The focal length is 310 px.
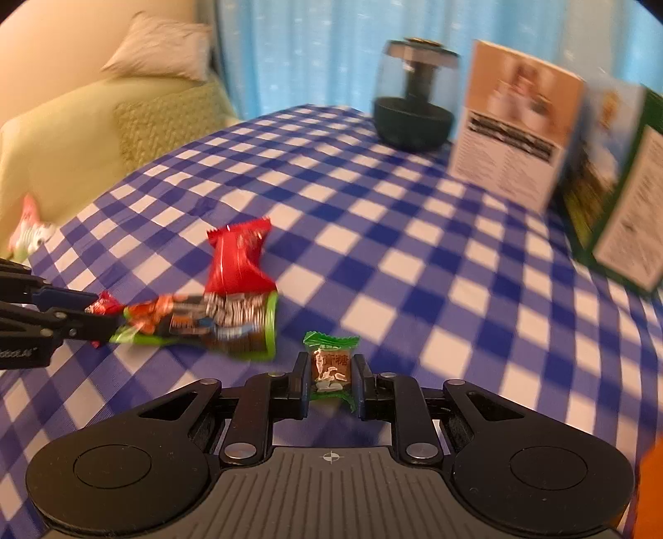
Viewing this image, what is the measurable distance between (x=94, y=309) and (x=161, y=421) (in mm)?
158

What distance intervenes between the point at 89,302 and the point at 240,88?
1.25 m

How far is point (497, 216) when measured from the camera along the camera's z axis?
290 mm

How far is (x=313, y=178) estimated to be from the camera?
0.32m

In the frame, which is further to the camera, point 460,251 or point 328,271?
point 460,251

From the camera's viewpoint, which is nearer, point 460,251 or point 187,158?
point 460,251

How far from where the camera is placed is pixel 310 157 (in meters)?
0.36

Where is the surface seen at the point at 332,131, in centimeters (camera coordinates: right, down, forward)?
(0.3, -24.4, 44.4)

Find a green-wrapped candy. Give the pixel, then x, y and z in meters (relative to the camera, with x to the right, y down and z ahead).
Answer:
[331,368], at (0.001, 0.035, 0.129)

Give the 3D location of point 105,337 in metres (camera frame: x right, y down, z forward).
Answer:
(-0.144, 0.032, 0.160)

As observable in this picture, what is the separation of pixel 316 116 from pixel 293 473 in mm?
580

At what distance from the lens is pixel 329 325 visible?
192mm

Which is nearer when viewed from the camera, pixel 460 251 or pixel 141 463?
pixel 141 463

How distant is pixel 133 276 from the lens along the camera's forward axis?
0.706 feet

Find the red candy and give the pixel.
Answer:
(103, 304)

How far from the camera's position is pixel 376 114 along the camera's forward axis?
39.8cm

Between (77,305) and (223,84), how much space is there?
4.327 ft

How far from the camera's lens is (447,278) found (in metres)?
0.22

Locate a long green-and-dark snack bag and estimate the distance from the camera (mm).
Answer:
(206,319), 169 mm

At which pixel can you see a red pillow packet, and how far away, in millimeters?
(240, 261), 195 millimeters

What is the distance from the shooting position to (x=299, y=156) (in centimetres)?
36.2
